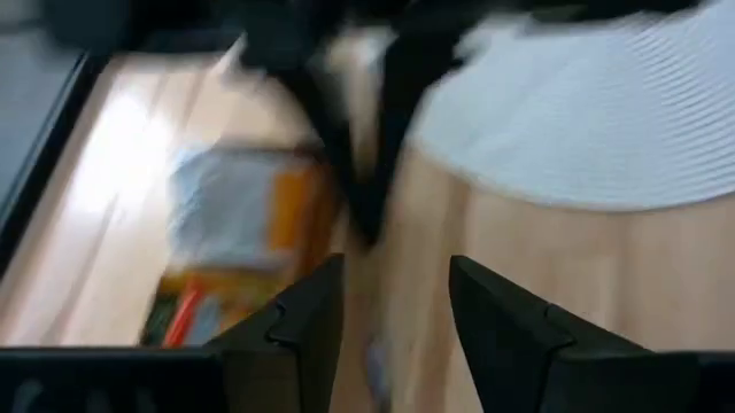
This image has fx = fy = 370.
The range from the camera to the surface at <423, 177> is 27 centimeters.
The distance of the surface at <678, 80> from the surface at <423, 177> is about 18 centimeters.
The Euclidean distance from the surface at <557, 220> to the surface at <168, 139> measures 34 centimeters.
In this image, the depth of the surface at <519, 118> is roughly 27 centimeters.
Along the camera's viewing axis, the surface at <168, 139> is 35 centimeters out.
